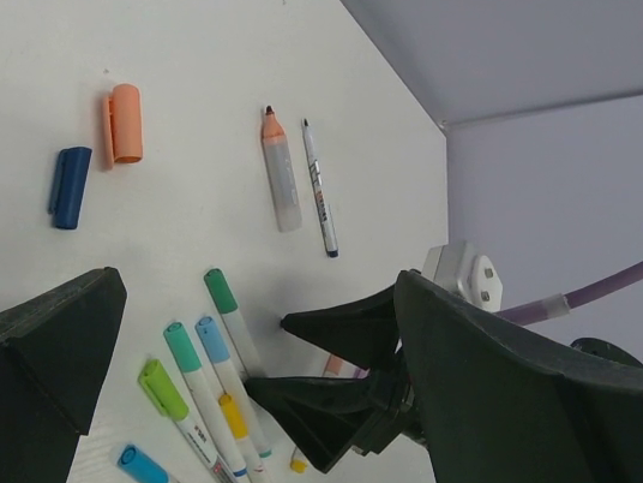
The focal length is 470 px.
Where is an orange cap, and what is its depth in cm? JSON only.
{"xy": [124, 144], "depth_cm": 24.5}
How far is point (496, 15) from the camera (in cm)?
61.6
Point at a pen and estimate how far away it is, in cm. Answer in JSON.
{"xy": [155, 381], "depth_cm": 26.4}
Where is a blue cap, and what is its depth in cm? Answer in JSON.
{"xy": [134, 461], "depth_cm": 24.8}
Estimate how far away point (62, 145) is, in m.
0.235
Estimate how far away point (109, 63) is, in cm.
26.3
